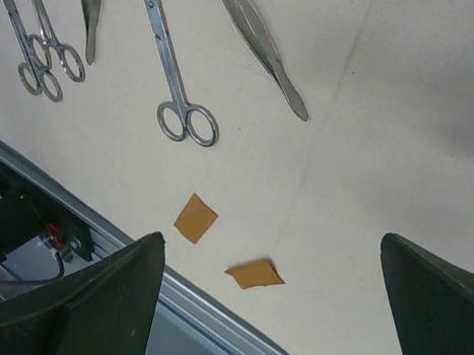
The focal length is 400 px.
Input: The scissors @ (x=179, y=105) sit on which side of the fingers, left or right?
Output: left
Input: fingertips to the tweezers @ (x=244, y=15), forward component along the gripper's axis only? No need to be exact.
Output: 11 centimeters
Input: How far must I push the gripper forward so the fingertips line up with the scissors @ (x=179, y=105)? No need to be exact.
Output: 13 centimeters
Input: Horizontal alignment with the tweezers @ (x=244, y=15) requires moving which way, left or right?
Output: left
